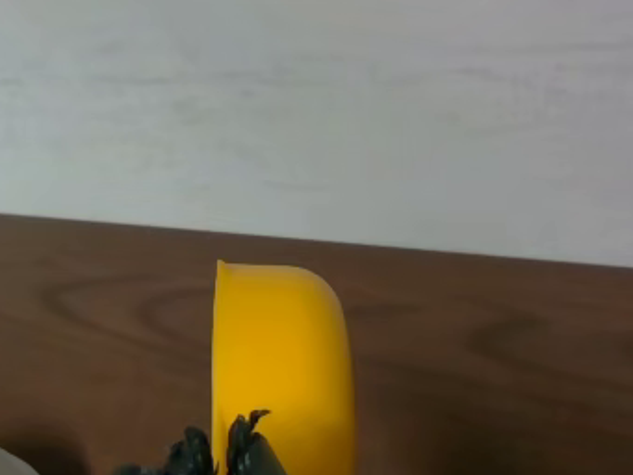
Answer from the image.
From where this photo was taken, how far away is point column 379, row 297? Around 17.8 in.
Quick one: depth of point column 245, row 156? The depth is 19.1 in.
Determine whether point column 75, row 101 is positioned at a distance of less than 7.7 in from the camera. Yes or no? no
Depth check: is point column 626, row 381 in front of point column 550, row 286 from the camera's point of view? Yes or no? yes
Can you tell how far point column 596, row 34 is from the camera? The camera is 15.7 in from point column 596, row 34.
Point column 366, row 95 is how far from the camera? It's roughly 17.4 in from the lens.
